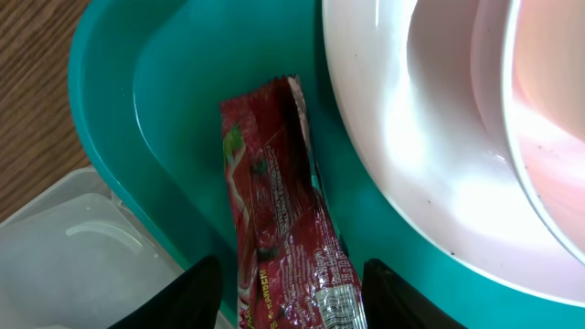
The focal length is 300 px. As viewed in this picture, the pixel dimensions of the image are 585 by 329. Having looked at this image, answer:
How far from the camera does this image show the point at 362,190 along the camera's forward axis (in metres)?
0.118

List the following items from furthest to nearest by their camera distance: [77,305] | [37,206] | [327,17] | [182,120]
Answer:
[77,305], [37,206], [182,120], [327,17]

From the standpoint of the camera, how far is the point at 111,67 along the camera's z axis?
0.108 meters

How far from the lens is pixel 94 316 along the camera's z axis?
165 millimetres

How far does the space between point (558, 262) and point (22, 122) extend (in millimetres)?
220

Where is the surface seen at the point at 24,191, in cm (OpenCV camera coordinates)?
(-13.6, 1.3, 14.8)

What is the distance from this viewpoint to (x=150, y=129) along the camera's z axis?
12.3cm

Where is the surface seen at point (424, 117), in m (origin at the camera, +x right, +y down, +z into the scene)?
(0.043, -0.016, 0.097)

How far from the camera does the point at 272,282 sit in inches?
3.90

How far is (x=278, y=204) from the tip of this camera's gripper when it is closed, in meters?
0.022

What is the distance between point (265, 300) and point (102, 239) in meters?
0.098

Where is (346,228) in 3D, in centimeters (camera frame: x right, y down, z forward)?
(2.2, 2.7, 12.5)

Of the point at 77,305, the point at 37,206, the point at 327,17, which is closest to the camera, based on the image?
the point at 327,17

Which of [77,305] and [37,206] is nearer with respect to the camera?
[37,206]

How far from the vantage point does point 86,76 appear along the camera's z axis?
0.336 feet

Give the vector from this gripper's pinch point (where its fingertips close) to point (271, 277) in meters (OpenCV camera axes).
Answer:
(-0.006, 0.004, 0.004)

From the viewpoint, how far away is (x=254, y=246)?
0.098 meters

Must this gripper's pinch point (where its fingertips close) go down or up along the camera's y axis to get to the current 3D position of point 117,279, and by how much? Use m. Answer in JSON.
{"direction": "down", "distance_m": 0.026}

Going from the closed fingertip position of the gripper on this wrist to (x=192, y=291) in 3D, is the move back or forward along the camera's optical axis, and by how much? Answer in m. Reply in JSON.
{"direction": "back", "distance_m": 0.026}

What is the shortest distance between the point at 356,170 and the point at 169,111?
79 millimetres

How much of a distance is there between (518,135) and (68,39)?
0.172m

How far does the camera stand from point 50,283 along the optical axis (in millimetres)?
163

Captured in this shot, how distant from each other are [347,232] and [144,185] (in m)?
0.086

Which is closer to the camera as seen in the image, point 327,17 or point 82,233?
point 327,17

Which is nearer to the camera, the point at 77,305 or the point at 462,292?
the point at 462,292

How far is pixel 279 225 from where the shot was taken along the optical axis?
0.097 m

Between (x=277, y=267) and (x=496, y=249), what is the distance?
0.072 metres
